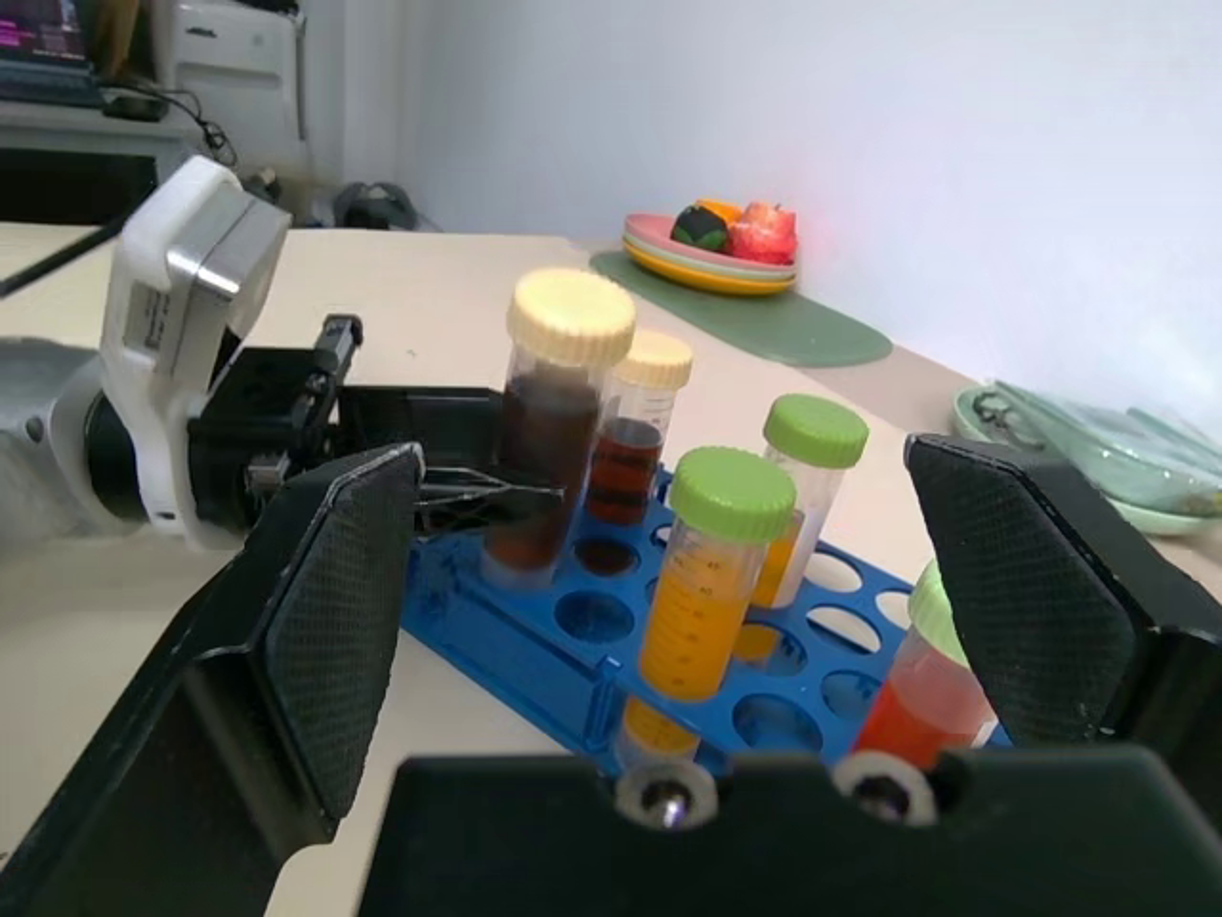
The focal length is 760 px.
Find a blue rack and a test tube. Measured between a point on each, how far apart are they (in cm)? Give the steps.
Blue rack: pixel (554, 650), depth ~ 24.4 cm
Test tube: pixel (569, 316), depth ~ 20.7 cm
Offset in the image plane ~ 10.0 cm
Depth offset = 24.4 - 20.7 = 3.7 cm
Total distance = sqrt(offset in the image plane**2 + depth offset**2) = sqrt(10.0**2 + 3.7**2) = 10.7 cm
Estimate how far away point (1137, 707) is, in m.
0.064
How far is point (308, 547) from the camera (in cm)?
7.1
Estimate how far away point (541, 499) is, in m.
0.230
